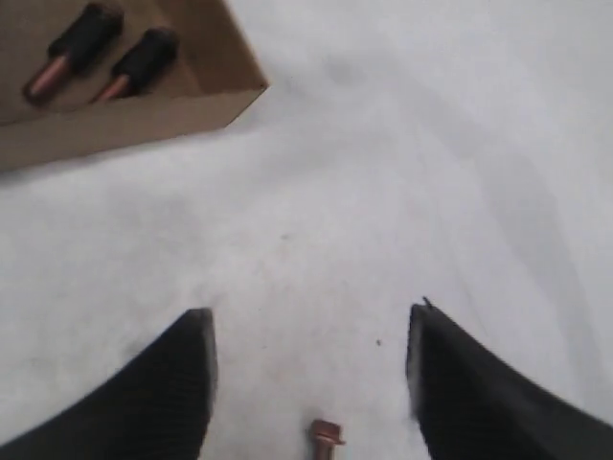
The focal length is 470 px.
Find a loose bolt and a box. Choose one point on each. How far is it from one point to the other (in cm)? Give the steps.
Loose bolt: pixel (325, 436), depth ≈ 25.1 cm
Box: pixel (124, 120), depth ≈ 21.8 cm
Gap in the image plane ≈ 18.5 cm
Depth gap = 25.1 - 21.8 = 3.3 cm
Total distance = sqrt(gap in the image plane^2 + depth gap^2) = sqrt(18.5^2 + 3.3^2) = 18.8 cm
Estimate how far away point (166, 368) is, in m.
0.09
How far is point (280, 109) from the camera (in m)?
0.34
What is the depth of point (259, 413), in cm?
24.2
